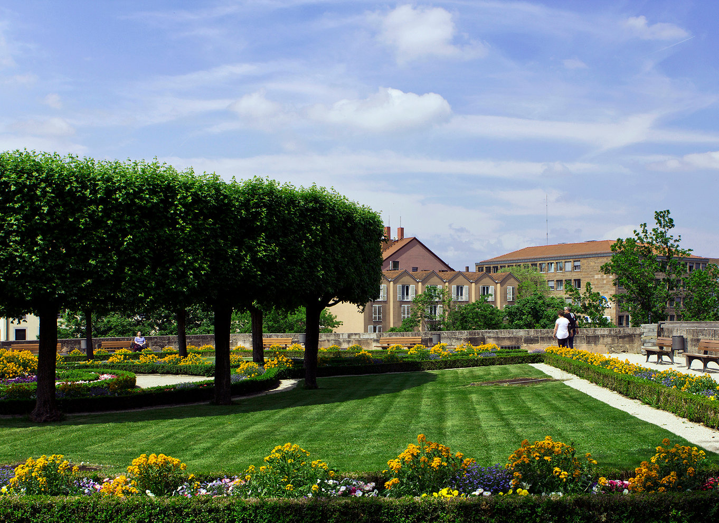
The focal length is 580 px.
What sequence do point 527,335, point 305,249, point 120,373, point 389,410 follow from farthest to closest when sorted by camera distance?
point 527,335, point 120,373, point 305,249, point 389,410

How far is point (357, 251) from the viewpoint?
59.7 ft

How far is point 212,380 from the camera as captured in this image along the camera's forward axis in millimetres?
18391

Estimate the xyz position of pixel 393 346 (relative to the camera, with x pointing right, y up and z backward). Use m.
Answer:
(1.71, -4.34, -29.75)

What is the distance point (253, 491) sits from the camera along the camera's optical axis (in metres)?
6.29

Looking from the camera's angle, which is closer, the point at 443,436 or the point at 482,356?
the point at 443,436

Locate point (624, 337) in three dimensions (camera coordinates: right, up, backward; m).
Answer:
(13.60, -3.91, -29.94)

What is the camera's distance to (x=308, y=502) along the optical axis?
5.82 m

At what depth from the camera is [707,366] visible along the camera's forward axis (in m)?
20.2

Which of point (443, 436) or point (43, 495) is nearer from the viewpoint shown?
point (43, 495)

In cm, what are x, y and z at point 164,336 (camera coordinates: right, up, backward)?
(-1115, -431, -3347)

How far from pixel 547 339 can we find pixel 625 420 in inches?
830

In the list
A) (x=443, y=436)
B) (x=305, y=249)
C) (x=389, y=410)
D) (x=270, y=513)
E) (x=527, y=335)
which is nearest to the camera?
(x=270, y=513)

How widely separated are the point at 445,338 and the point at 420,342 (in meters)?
1.36

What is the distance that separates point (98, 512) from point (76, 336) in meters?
40.1

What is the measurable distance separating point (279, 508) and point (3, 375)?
706 inches

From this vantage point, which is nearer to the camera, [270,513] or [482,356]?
[270,513]

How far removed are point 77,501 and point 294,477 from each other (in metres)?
2.23

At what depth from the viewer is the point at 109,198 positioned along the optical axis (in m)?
13.0

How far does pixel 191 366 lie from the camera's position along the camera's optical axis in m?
23.2

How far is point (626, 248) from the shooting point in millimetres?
35844

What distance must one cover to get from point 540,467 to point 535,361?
18216 millimetres

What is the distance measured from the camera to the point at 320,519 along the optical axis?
19.0 ft
